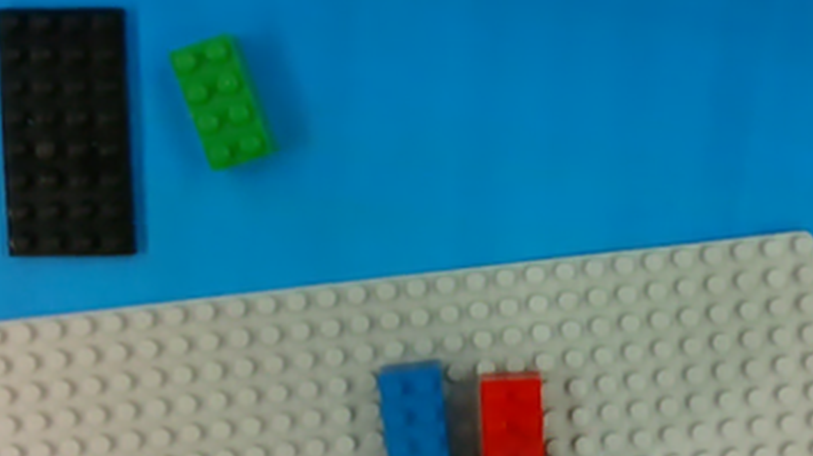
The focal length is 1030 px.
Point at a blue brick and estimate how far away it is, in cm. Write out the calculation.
Position in the image: (411, 381)
Endpoints: (385, 428), (444, 422)
Span in the image = √((444 - 385)² + (428 - 422)²) = 59 px
True span ≈ 1.5 cm
Depth = focal length · true span / span in the image = 1030 · 1.5 / 59 = 26.2 cm
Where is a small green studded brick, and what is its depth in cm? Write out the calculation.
Position in the image: (237, 140)
Endpoints: (200, 44), (245, 161)
Span in the image = √((245 - 200)² + (161 - 44)²) = 125 px
True span ≈ 3.2 cm
Depth = focal length · true span / span in the image = 1030 · 3.2 / 125 = 26.4 cm
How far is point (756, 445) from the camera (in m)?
0.283
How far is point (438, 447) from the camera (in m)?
0.268
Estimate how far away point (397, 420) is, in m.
0.267
